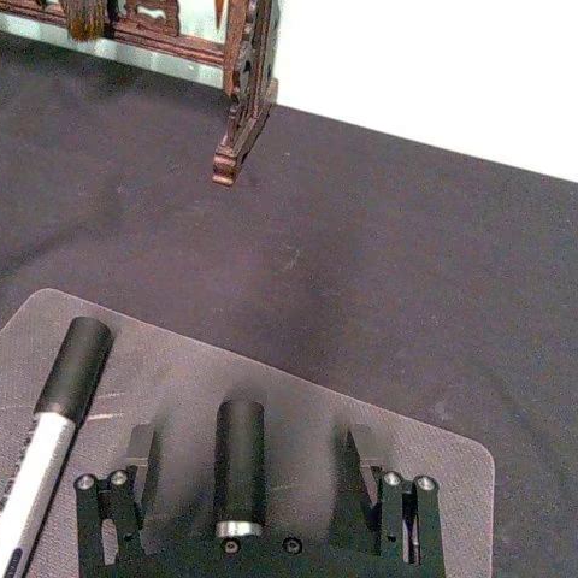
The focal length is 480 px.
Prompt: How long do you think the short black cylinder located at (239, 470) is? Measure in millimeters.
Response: approximately 45 mm

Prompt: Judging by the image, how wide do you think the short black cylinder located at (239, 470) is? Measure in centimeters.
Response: approximately 2 cm

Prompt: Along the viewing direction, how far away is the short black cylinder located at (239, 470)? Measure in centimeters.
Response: approximately 17 cm

